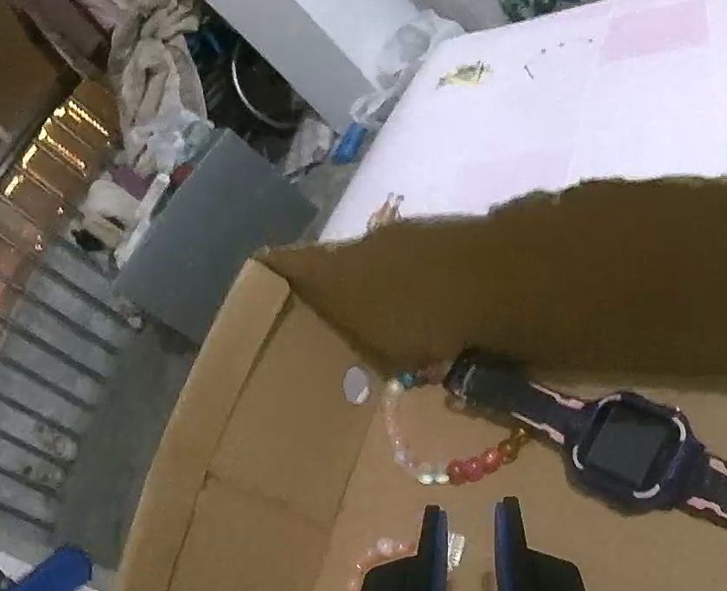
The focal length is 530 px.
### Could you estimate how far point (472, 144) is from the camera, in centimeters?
41.1 cm

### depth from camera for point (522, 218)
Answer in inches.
6.4 in

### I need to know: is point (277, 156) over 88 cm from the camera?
yes

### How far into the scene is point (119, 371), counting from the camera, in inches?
89.0 in

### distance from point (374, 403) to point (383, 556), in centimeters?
9.2 cm

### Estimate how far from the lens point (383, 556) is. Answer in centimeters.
24.5 cm

